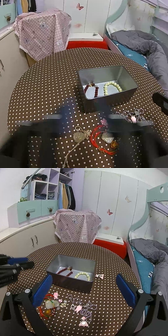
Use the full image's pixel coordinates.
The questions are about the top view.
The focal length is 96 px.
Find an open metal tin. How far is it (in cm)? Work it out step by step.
Position in the image: (100, 69)
Opposite edges: (104, 66), (110, 107)
Apparent size = √((110 − 104)² + (107 − 66)²) = 41 px
Physical size ≈ 11.2 cm
Distance = focal length × physical size / apparent size = 96 × 11.2 / 41 = 26.2 cm
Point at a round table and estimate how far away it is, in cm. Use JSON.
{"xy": [47, 87], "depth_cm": 28.0}
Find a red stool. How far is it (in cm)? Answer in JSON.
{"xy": [85, 44], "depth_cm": 143.4}
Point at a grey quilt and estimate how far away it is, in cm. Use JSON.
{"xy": [154, 53], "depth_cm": 85.8}
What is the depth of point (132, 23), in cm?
155.0
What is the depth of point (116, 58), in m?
0.426
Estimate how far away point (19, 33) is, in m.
0.766
